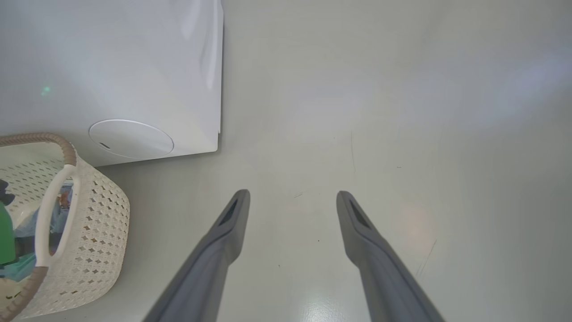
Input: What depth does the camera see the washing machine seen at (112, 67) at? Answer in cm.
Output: 20cm
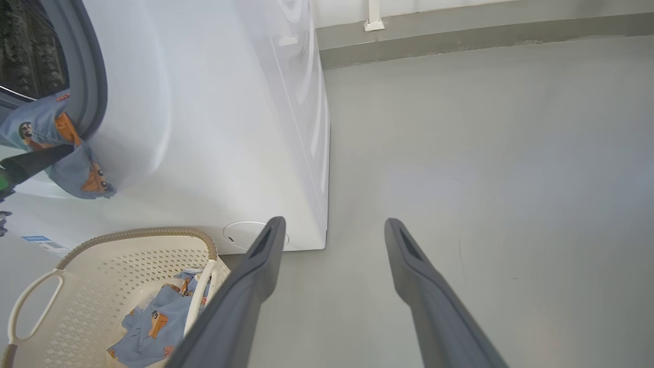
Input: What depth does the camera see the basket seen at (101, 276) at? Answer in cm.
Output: 42cm
